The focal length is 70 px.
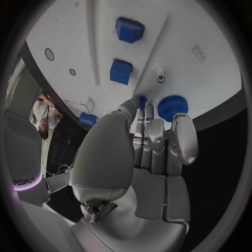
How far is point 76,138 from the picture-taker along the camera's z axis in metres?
1.353

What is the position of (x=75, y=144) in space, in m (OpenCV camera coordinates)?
(-1.142, 0.325, 1.327)

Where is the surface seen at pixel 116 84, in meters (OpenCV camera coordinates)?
(-0.014, -0.048, 0.096)

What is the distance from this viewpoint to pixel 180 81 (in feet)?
0.234

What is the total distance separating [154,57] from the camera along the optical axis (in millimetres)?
60

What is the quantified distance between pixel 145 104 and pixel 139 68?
5.4cm

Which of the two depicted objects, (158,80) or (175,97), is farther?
(175,97)

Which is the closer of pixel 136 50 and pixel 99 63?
pixel 136 50

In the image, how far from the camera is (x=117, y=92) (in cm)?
11.0

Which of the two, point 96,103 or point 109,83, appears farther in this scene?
point 96,103

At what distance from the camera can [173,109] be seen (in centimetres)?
9.9

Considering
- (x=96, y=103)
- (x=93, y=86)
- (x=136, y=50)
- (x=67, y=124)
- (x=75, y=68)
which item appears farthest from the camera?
(x=67, y=124)

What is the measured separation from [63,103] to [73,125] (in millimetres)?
1512

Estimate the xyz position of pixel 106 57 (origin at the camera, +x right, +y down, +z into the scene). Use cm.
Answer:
(-2.2, -6.0, 6.3)

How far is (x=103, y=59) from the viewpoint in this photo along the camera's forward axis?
6.5 centimetres

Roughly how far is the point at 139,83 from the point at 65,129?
182.7cm

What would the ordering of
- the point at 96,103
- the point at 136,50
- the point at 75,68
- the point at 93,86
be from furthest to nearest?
the point at 96,103 > the point at 93,86 > the point at 75,68 > the point at 136,50

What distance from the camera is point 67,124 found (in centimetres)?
129.4

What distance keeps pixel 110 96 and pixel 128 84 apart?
0.055 meters

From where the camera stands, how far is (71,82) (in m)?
0.101

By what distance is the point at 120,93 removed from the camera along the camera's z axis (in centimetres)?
11.2

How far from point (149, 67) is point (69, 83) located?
146mm
